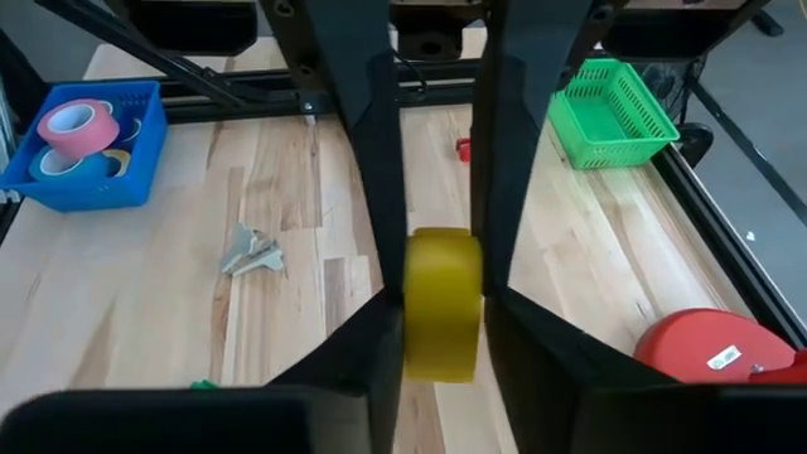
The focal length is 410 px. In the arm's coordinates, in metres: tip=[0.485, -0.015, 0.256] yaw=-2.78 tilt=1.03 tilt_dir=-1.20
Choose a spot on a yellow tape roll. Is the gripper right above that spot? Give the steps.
Yellow tape roll: at (441, 303)
Going straight down, the gripper lands at: (450, 297)
Error right in the image: about -0.004 m
Error up in the image: about -0.009 m
Image right, in the arm's axes = (cos(yaw), sin(yaw)) = (cos(-2.78), sin(-2.78)) = (-0.935, -0.354)
Image up, in the arm's axes = (-sin(yaw), cos(yaw)) = (0.354, -0.935)
Move = error right * image right + error up * image up = -0.004 * (-0.935, -0.354) + (-0.009) * (0.354, -0.935) = (0.001, 0.010) m
Target = tip + move = (0.485, -0.015) + (0.001, 0.010) = (0.486, -0.005) m
Distance to move = sqrt(0.001^2 + 0.010^2) = 0.010 m
Lined up (within 0.02 m)? 0.010 < 0.02, so yes
